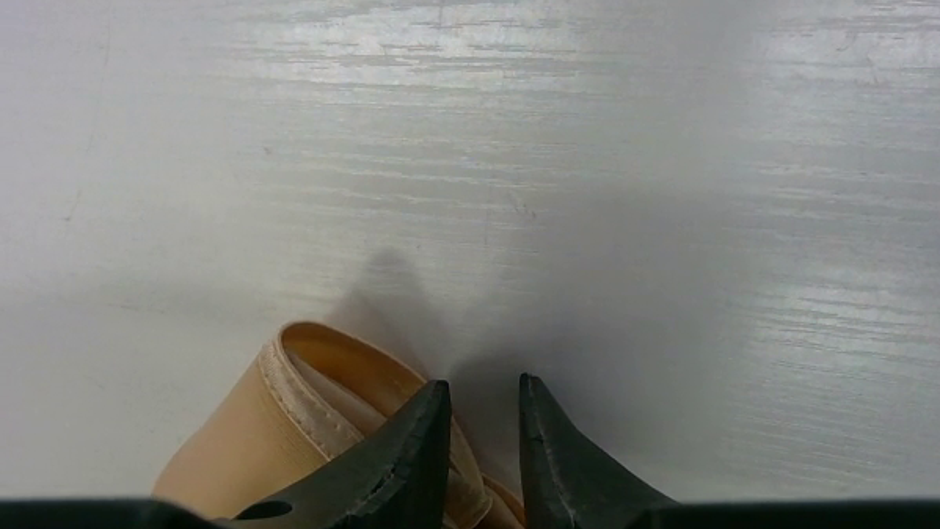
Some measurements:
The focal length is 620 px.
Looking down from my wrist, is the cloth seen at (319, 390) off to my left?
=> Yes
